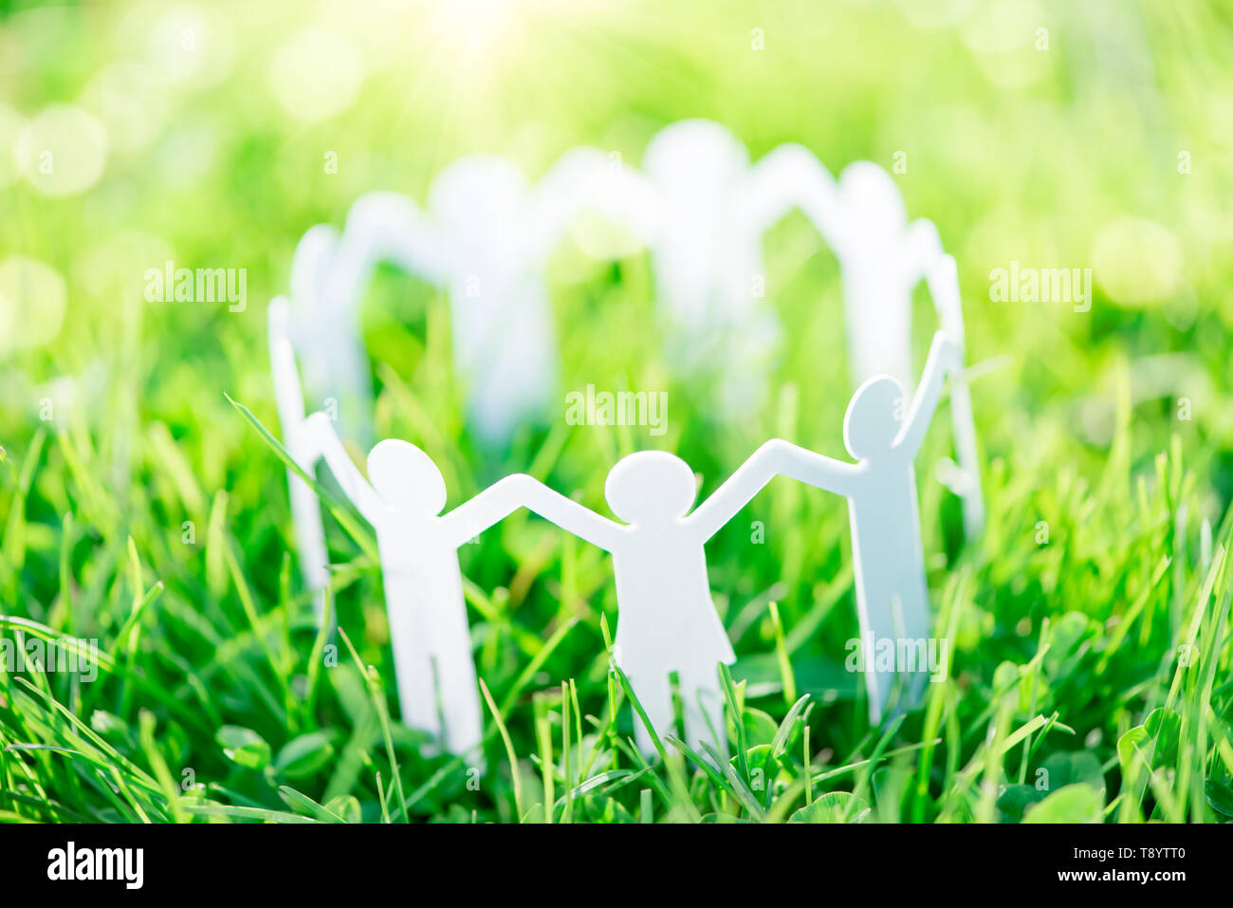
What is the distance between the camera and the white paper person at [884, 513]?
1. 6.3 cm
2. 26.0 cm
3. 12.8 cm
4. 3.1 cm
2. 26.0 cm
